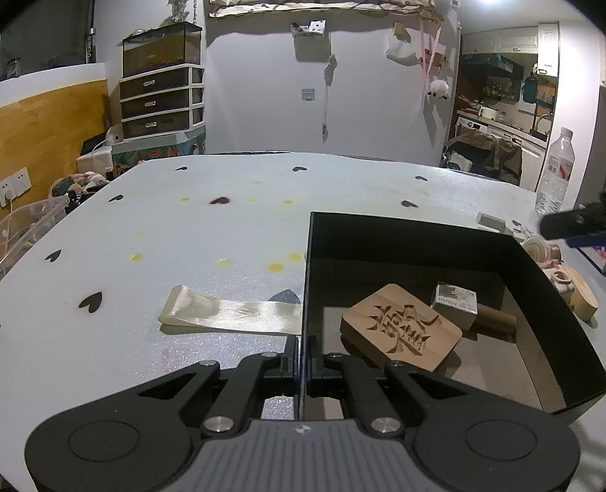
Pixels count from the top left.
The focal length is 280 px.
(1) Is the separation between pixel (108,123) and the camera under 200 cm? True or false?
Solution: True.
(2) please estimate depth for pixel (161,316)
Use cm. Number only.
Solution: 20.4
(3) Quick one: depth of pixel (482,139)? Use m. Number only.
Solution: 1.008
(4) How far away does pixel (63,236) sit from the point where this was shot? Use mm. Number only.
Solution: 319
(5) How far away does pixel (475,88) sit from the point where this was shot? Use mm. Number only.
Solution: 2396
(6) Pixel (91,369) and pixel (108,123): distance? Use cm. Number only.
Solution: 147.3
